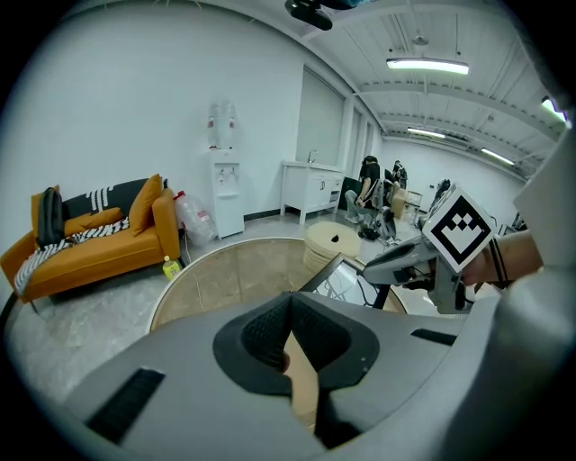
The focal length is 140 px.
What's the distance from my viewpoint to point (349, 140)? No need to be exact. Reply in plain English. Answer: About 2.8 m.
Is point (393, 157) nearer to the camera than point (318, 197), or the other way round? Reply in plain English. Answer: Point (318, 197) is the nearer one.
When you look at this picture and think about how far things are from the camera, which would you say is nearer, point (324, 176) or point (345, 221)? Reply in plain English. Answer: Point (324, 176), I think.
Along the optical axis, what's the offset from point (237, 177) to point (334, 136)? No need to be exact. Reply in plain English. Answer: The gap is 1.3 m.
